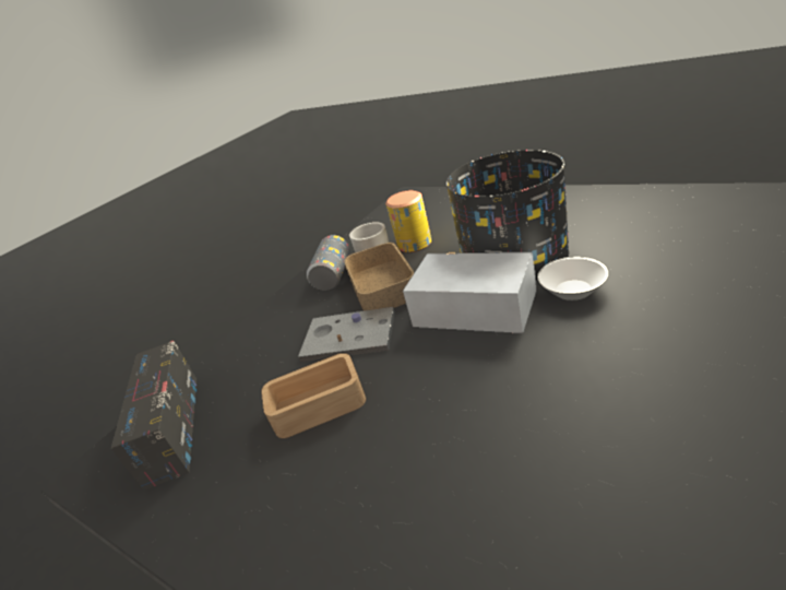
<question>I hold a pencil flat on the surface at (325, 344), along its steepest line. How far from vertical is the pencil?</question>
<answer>90°</answer>
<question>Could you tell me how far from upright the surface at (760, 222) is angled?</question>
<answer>90°</answer>
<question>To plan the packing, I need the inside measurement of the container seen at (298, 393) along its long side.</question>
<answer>11.9cm</answer>
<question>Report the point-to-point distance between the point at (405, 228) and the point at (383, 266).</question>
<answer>8.7cm</answer>
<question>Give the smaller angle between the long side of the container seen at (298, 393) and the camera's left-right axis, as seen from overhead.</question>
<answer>17°</answer>
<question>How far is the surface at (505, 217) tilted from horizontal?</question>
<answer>90°</answer>
